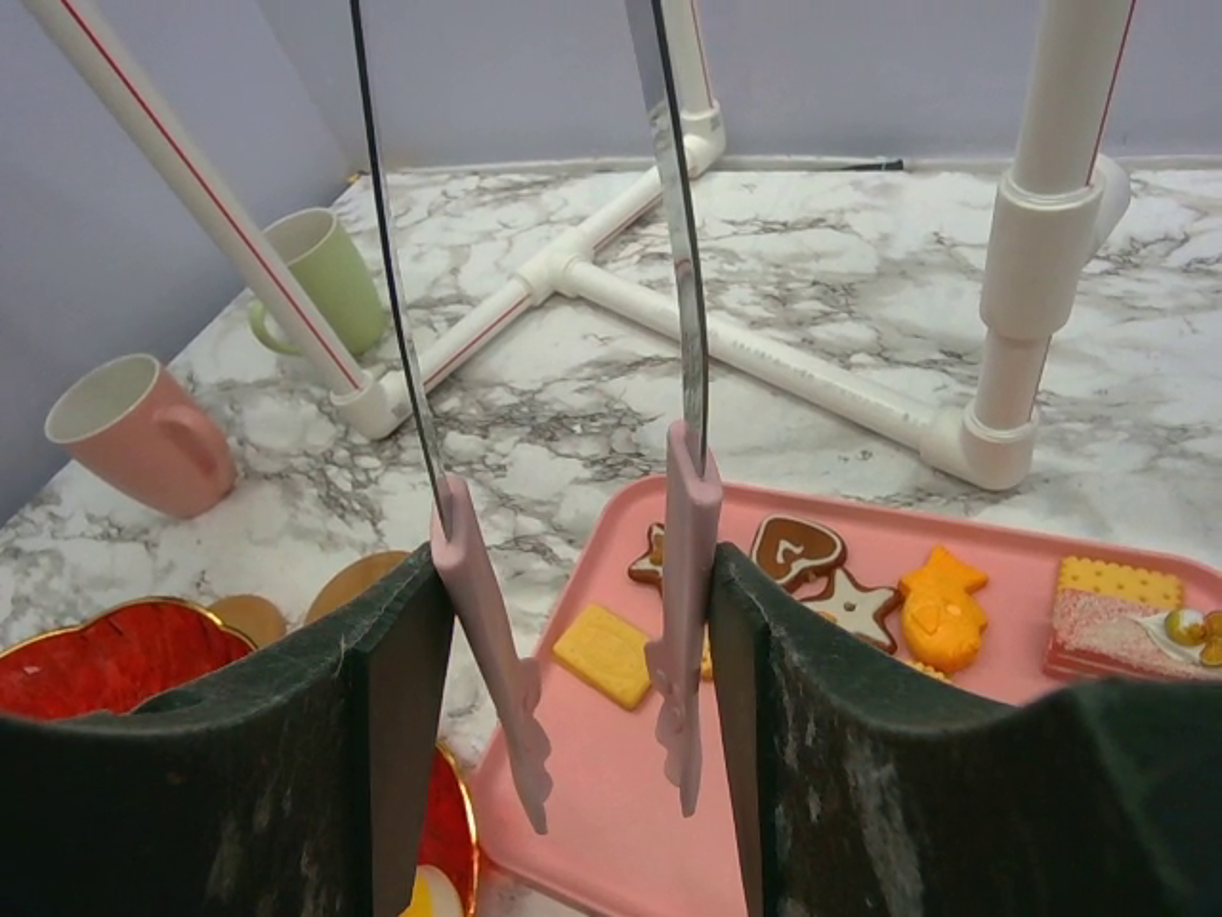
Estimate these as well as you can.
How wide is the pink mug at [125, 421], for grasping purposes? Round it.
0.08 metres.
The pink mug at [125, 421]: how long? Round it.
0.12 metres.
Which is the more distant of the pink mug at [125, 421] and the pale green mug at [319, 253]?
The pale green mug.
